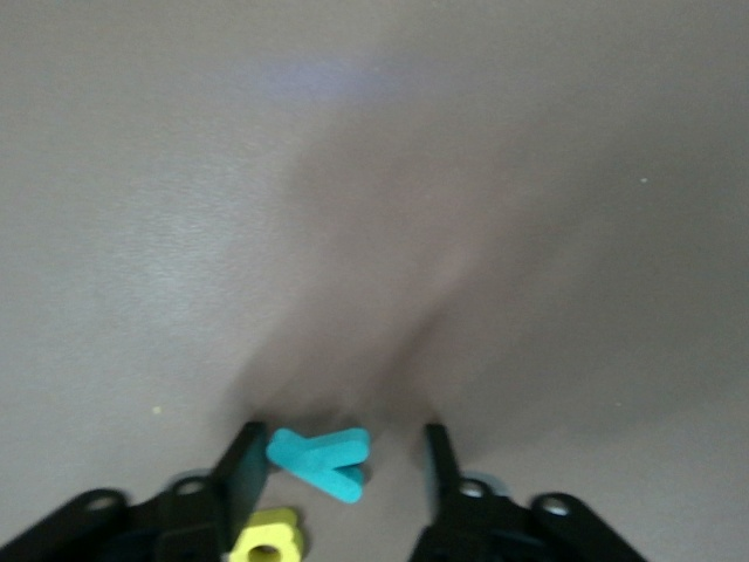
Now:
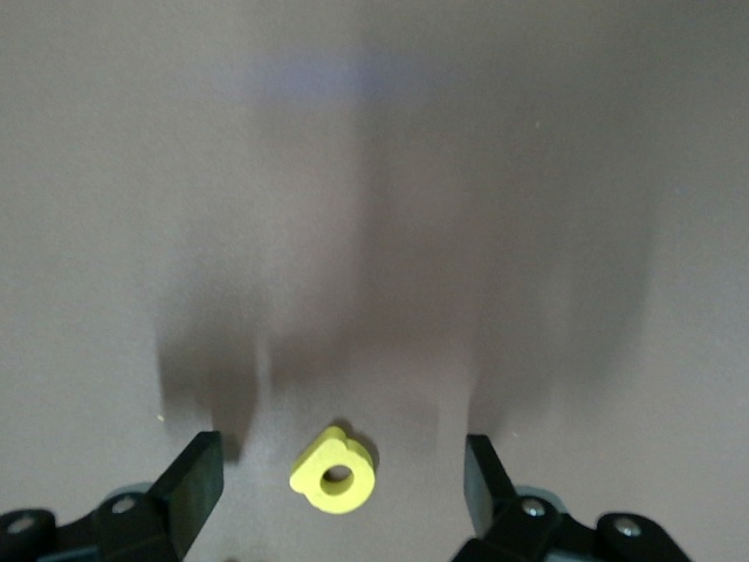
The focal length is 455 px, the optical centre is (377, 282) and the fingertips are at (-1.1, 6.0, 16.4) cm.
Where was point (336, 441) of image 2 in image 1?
[284, 527]
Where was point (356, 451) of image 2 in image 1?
[293, 540]
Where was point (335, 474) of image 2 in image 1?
[266, 549]
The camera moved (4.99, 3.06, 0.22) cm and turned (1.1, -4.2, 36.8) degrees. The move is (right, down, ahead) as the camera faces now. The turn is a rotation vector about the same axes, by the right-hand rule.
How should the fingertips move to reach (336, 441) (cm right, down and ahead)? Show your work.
Same point in image 1: (284, 527)
Lens distortion: small
With the camera's turn undone = (284, 527) rotated by (-1.1, 4.2, -36.8) degrees = (484, 535)
Shift in x = 484 - 336 = 148 px
Pixels from centre = 484 - 377 = 107 px
Depth = (focal length · move right - pixels from centre · move ahead) / shift = (455 · 4.99 - 107 · 0.22) / 148 = (2270.45 - 23.54) / 148 = 2246.91 / 148 = 15.2 cm
Right of the camera = (x - centre x) · depth / focal length = (336 - 377) · 15.2 / 455 = -1.4 cm
Down from the camera = (y - centre y) · depth / focal length = (441 - 282) · 15.2 / 455 = 5.3 cm
From the fingertips = (right, down, depth) - fingertips = (-1.4, 5.3, 15.2) - (-1.1, 6.0, 16.4) = (-0.3, -0.7, -1.2) cm
Is that point where the fingertips would close? yes
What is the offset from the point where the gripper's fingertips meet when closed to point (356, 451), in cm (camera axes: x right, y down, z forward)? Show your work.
Same point in image 1: (293, 540)
Lens distortion: small
With the camera's turn undone = (293, 540) rotated by (-1.1, 4.2, -36.8) degrees = (500, 540)
Shift in x = 500 - 356 = 144 px
Pixels from centre = 500 - 377 = 123 px
Depth = (focal length · move right - pixels from centre · move ahead) / shift = (455 · 4.99 - 123 · 0.22) / 144 = (2270.45 - 27.06) / 144 = 2243.39 / 144 = 15.6 cm
Right of the camera = (x - centre x) · depth / focal length = (356 - 377) · 15.6 / 455 = -0.7 cm
Down from the camera = (y - centre y) · depth / focal length = (451 - 282) · 15.6 / 455 = 5.8 cm
From the fingertips = (right, down, depth) - fingertips = (-0.7, 5.8, 15.6) - (-1.1, 6.0, 16.4) = (0.4, -0.2, -0.8) cm
Is that point where the fingertips would close? yes
